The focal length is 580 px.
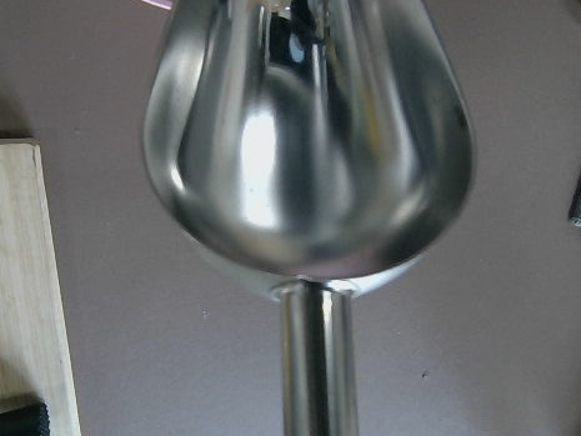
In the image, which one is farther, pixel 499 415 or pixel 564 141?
pixel 499 415

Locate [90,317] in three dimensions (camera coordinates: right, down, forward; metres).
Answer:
(-0.133, 0.066, 0.378)

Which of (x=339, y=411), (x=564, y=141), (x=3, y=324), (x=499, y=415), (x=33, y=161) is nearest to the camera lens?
(x=339, y=411)

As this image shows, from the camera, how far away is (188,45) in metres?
0.123

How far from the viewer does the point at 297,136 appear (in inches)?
4.32

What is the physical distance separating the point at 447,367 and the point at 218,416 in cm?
19.2

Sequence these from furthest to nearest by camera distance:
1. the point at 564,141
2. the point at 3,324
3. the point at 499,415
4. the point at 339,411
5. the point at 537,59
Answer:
the point at 499,415 > the point at 564,141 > the point at 537,59 > the point at 3,324 > the point at 339,411

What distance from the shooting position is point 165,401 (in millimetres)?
412

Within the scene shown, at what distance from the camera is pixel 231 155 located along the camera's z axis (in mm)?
113

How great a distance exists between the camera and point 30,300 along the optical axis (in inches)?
13.68

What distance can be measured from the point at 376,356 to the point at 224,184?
369 millimetres

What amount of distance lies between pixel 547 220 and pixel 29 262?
14.87 inches

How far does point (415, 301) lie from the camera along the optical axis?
0.448 m

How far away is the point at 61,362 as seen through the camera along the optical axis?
366 mm

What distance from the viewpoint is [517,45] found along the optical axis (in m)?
0.405

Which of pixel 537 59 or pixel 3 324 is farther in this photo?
pixel 537 59

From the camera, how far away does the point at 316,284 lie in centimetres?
11.0

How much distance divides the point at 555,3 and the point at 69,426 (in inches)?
17.20

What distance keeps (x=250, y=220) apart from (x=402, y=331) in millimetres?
366

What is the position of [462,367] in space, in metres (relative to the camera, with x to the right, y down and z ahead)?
(0.143, 0.125, 0.482)

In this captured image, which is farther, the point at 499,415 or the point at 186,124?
the point at 499,415

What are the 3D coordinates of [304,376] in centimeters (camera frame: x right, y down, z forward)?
(0.2, 2.9, 10.3)

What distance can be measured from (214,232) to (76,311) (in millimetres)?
292
